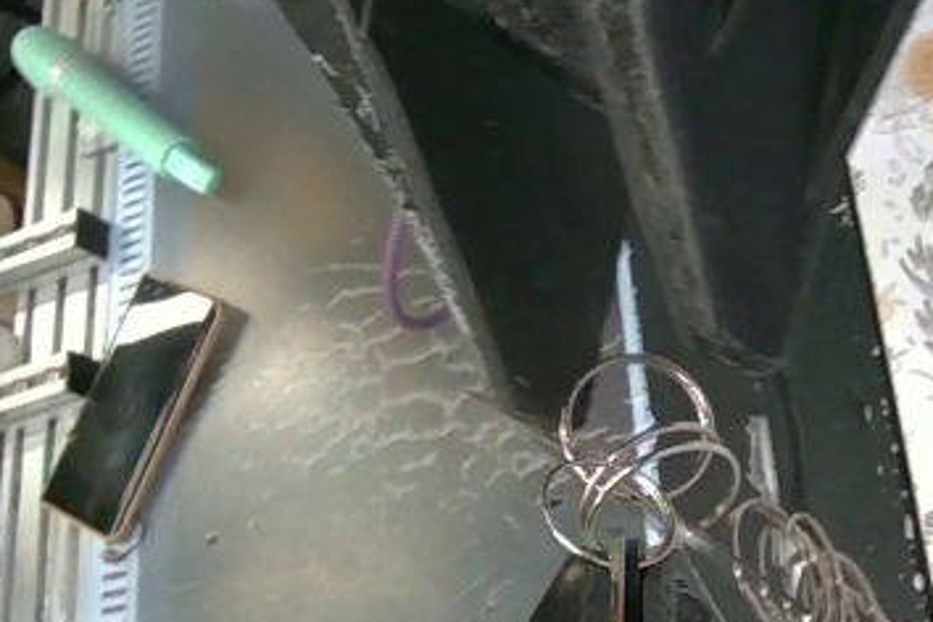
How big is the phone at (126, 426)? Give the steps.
Real size: about 16.1 cm
Opposite edges: (82, 526), (187, 290)
Size in pixels = sqrt((187 - 82)^2 + (526 - 290)^2) = 258 px
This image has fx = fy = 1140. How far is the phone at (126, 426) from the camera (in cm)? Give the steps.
Depth = focal length * real size / size in pixels = 1140 * 16.1 / 258 = 71.1 cm
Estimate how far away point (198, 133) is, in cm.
78.1
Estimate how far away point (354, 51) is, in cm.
16.3
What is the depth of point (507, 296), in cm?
16.7
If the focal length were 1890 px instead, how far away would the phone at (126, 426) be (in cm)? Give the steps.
Depth = focal length * real size / size in pixels = 1890 * 16.1 / 258 = 117.9 cm
